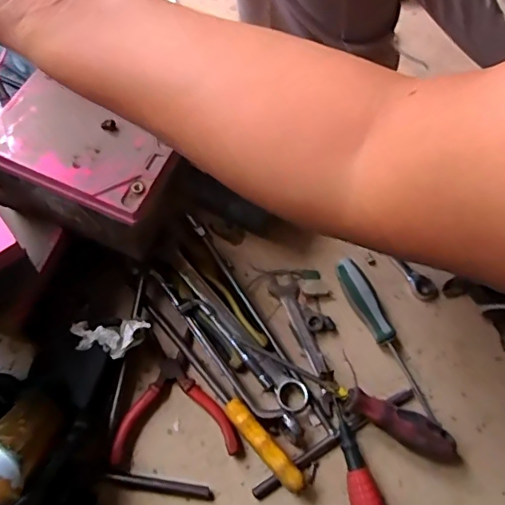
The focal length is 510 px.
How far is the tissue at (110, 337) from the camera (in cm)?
48.2
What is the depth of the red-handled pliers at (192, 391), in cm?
47.9
